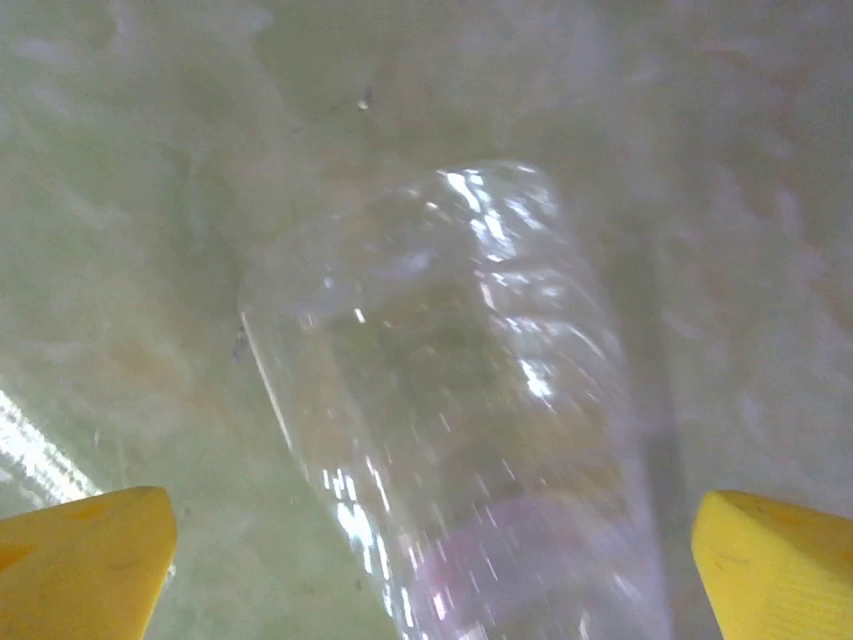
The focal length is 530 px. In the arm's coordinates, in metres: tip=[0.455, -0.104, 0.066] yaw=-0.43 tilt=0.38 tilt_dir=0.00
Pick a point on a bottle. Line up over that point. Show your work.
Bottle: pixel (433, 340)
Spot straight below the gripper: (372, 375)
Gap right in the picture ≈ 0.016 m
Gap up in the picture ≈ 0.008 m
Picture right, in the arm's axes = (cos(yaw), sin(yaw)) = (cos(-0.43), sin(-0.43)) = (0.909, -0.417)
Picture up, in the arm's axes = (-sin(yaw), cos(yaw)) = (0.417, 0.909)
Move = gap right * picture right + gap up * picture up = 0.016 * (0.909, -0.417) + 0.008 * (0.417, 0.909) = (0.018, 0.001) m
Goal = tip + move = (0.455, -0.104) + (0.018, 0.001) = (0.473, -0.103) m
Length of the move = sqrt(0.018^2 + 0.001^2) = 0.018 m
Lined up before the move (within 0.02 m)? 0.018 < 0.02, so yes
